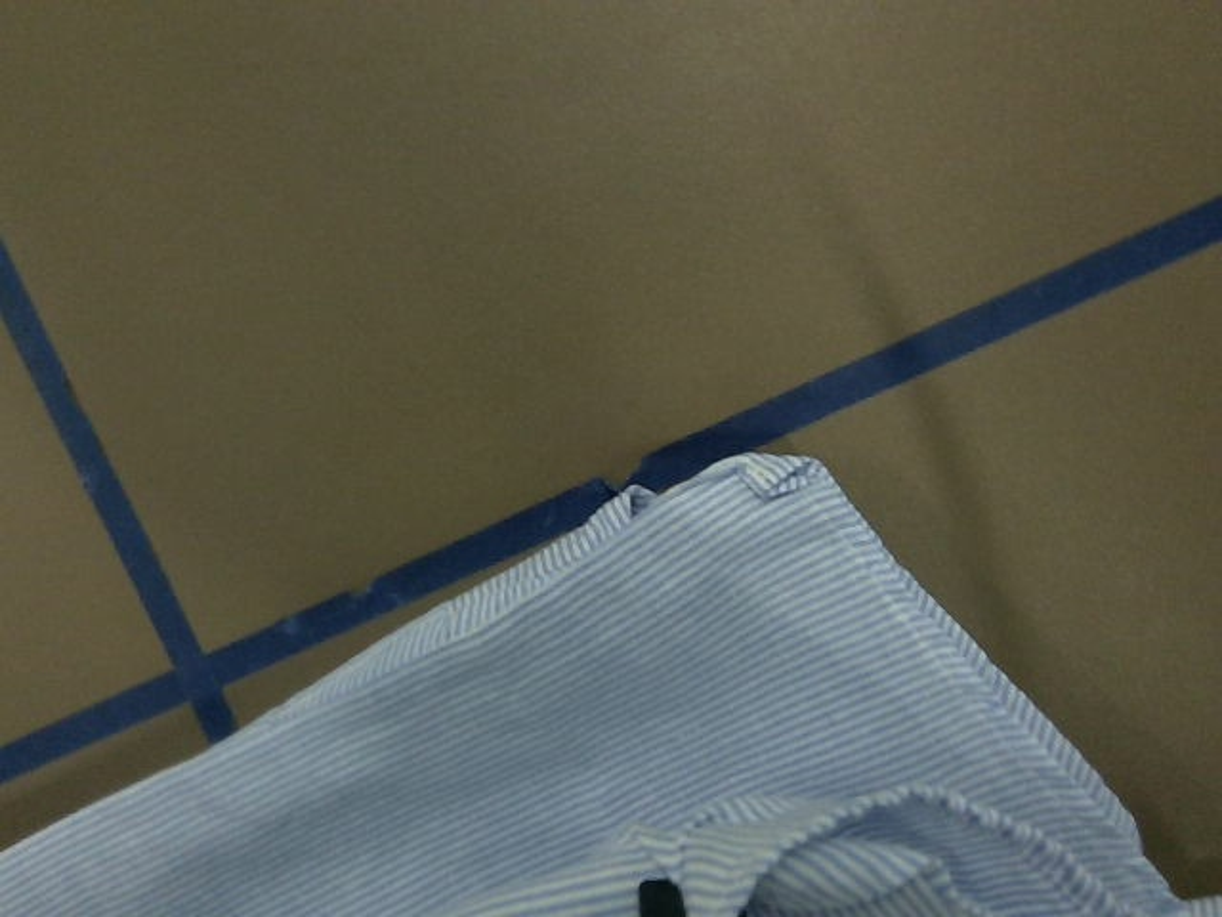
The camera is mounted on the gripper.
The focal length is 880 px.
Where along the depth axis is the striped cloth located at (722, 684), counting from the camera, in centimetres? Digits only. 21.0
